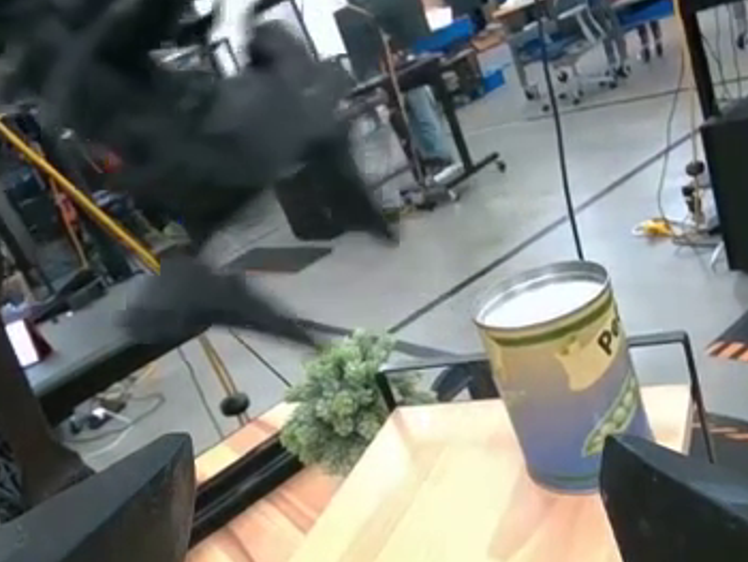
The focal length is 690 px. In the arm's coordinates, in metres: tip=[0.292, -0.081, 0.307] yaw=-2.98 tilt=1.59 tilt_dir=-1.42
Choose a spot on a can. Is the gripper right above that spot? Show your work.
Can: at (546, 317)
Where the gripper would land: below the picture
Gap right in the picture ≈ 0.059 m
Gap up in the picture ≈ 0.198 m
Picture right, in the arm's axes = (cos(yaw), sin(yaw)) = (cos(-2.98), sin(-2.98)) = (-0.987, -0.161)
Picture up, in the arm's axes = (-sin(yaw), cos(yaw)) = (0.161, -0.987)
Move = gap right * picture right + gap up * picture up = 0.059 * (-0.987, -0.161) + 0.198 * (0.161, -0.987) = (-0.026, -0.205) m
Goal = tip + move = (0.292, -0.081) + (-0.026, -0.205) = (0.266, -0.286) m
Distance to move = sqrt((-0.026)^2 + (-0.205)^2) = 0.207 m
Lined up (within 0.02 m)? 0.207 >= 0.02, so no
